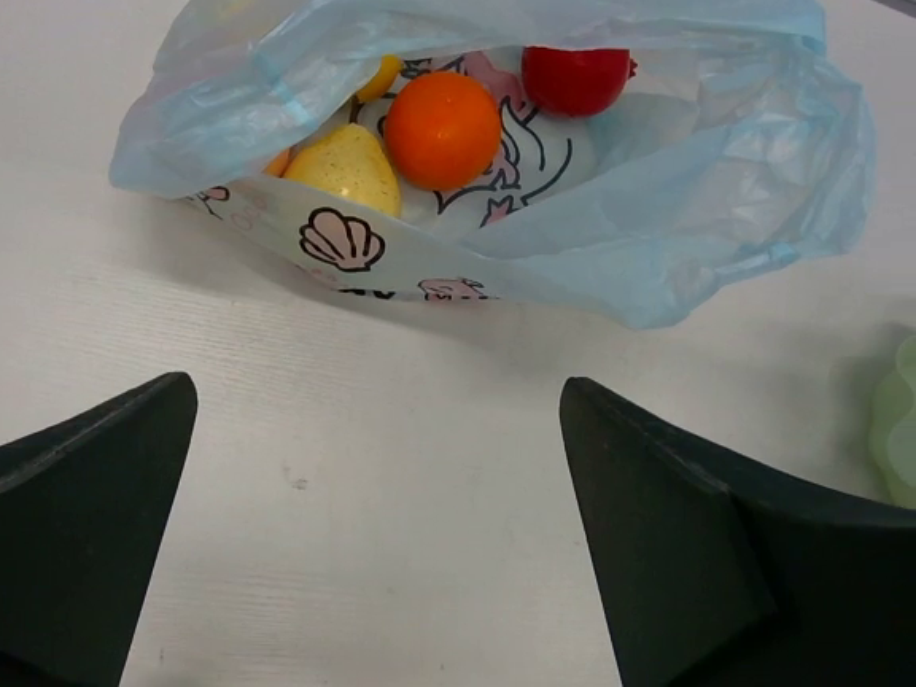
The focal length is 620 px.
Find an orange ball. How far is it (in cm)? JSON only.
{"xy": [442, 128], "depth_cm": 37.2}
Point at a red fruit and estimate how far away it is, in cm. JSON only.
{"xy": [574, 77], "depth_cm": 40.8}
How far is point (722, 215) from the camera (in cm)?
30.4
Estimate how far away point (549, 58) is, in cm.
40.9
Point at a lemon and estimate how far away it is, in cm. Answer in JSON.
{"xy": [347, 170], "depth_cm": 35.4}
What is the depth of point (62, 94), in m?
0.395
